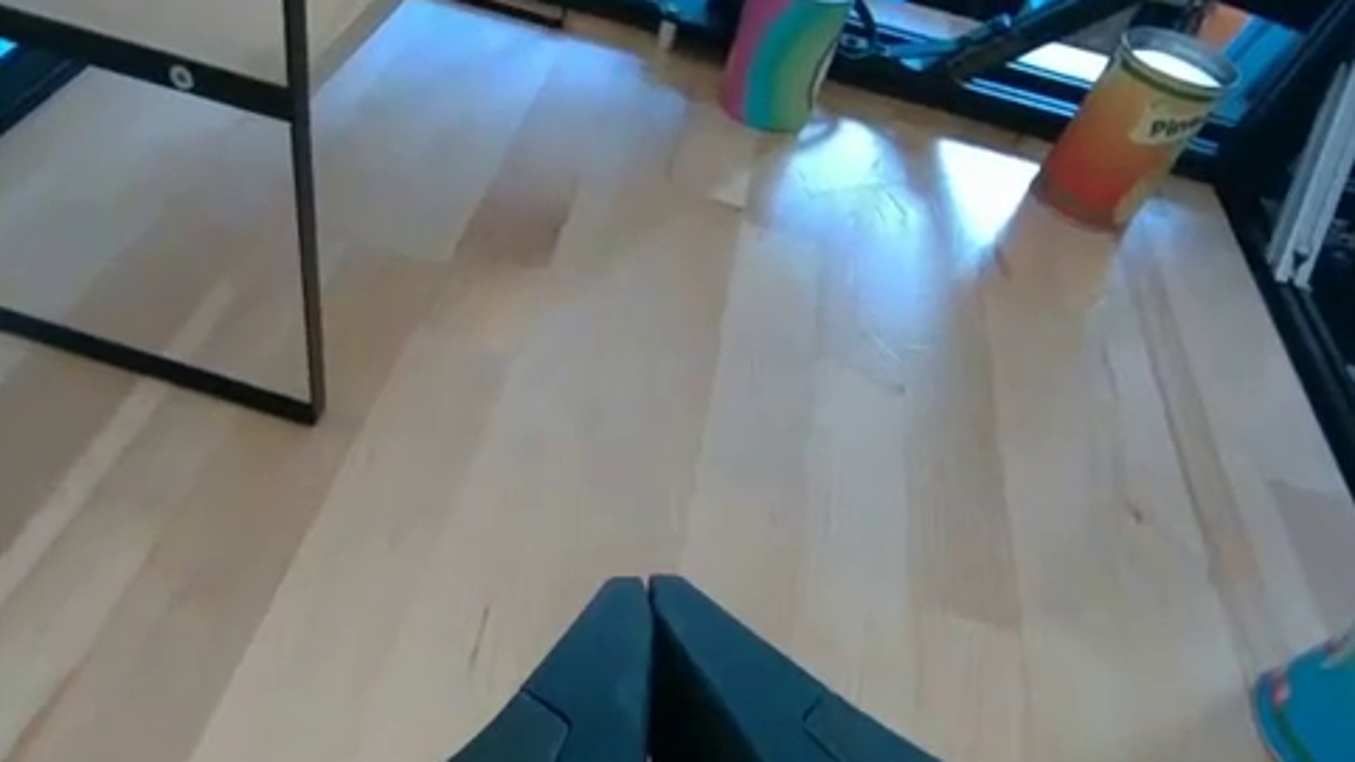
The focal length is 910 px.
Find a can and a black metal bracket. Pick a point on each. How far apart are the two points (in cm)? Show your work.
Can: pixel (1168, 82), depth: about 52.5 cm
Black metal bracket: pixel (136, 60), depth: about 27.4 cm
Difference across the image: about 49.5 cm
Depth difference = 52.5 - 27.4 = 25.1 cm
Straight-line distance = sqrt(difference across the image^2 + depth difference^2) = sqrt(49.5^2 + 25.1^2) = 55.5 cm
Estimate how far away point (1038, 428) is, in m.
0.447
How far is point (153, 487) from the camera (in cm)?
34.7
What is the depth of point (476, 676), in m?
0.319
